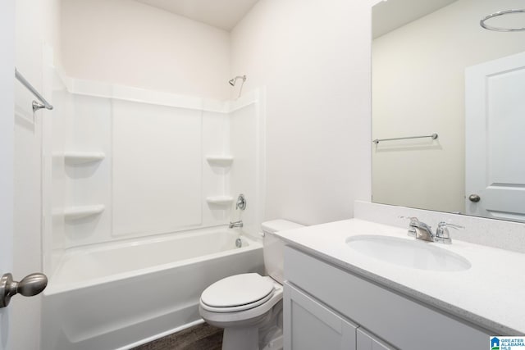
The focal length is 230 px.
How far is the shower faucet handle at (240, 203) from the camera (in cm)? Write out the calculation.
Edge pixels: (243, 194), (239, 210)
True span ≈ 16.8 cm
Span in pixels = sqrt((243 - 239)^2 + (210 - 194)^2) = 16 px
Distance = focal length * true span / span in pixels = 230 * 16.8 / 16 = 241.5 cm
